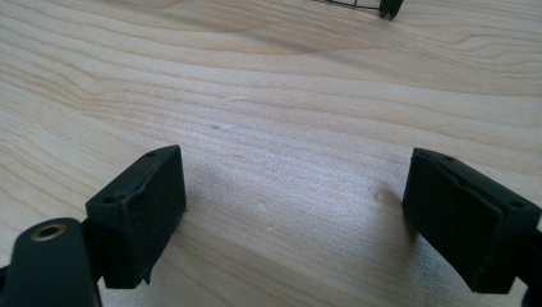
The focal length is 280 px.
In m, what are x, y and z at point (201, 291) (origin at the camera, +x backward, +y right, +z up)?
(-0.088, -0.022, -0.044)

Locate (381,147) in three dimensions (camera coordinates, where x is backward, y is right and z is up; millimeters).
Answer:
(-112, 45, 2)

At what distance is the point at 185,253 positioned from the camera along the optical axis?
0.093 m

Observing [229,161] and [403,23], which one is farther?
[403,23]

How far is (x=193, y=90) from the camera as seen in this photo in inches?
4.91

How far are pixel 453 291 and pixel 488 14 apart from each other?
146 millimetres

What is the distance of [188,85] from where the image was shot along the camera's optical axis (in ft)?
0.414

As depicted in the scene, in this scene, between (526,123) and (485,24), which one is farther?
(485,24)

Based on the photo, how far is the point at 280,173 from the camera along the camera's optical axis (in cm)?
10.7

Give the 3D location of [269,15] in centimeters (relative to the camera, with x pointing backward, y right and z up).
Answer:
(-14.8, -0.1, 7.3)

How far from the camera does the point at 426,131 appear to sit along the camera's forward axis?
116mm

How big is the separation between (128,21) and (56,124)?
0.067 meters

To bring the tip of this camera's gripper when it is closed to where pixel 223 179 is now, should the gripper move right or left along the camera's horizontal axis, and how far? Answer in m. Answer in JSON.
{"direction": "left", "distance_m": 0.027}

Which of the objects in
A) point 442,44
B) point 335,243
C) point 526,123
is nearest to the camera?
point 335,243

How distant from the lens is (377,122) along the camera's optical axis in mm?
118

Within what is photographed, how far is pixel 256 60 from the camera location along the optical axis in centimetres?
13.3

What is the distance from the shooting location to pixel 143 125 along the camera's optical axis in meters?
0.116

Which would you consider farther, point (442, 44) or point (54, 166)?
point (442, 44)

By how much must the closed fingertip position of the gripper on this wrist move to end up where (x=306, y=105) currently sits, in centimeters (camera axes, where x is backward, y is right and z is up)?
(-0.9, 0.7, 2.7)

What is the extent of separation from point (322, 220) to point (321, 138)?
0.110 ft

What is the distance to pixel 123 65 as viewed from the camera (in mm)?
131

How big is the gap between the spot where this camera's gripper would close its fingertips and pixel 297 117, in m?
0.023

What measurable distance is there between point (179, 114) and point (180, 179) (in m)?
0.043

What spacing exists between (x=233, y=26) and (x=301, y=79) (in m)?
0.049

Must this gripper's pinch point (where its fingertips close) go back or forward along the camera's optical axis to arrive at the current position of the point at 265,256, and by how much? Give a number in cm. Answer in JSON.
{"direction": "back", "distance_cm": 1.9}

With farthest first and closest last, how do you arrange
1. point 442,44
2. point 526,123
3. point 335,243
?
point 442,44 → point 526,123 → point 335,243
